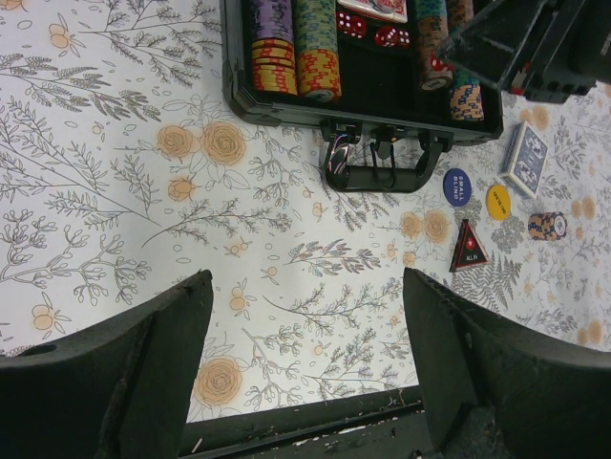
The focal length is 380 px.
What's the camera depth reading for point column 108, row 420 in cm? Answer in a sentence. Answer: Point column 108, row 420 has a depth from the camera of 7.3 cm.
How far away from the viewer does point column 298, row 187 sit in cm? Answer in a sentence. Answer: Seen from the camera, point column 298, row 187 lies at a depth of 35.8 cm.
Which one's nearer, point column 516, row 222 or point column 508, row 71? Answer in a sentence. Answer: For point column 516, row 222 versus point column 508, row 71, closer to the camera is point column 508, row 71.
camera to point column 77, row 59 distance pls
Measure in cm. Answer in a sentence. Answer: From the lens, point column 77, row 59 is about 27.6 cm away.
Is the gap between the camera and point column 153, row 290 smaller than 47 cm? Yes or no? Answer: Yes.
